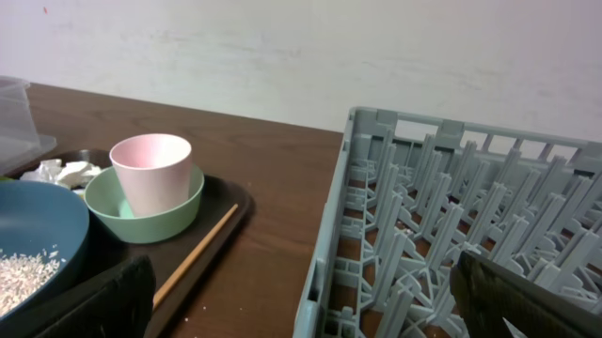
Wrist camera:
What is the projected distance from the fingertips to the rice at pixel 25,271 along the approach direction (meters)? 0.130 m
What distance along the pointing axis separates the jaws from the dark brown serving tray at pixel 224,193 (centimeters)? 27.7 cm
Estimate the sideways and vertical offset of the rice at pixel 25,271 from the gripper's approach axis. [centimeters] Left by 24.0 cm / down by 12.2 cm
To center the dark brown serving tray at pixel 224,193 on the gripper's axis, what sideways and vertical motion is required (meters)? Left by 0.099 m / down by 0.126 m
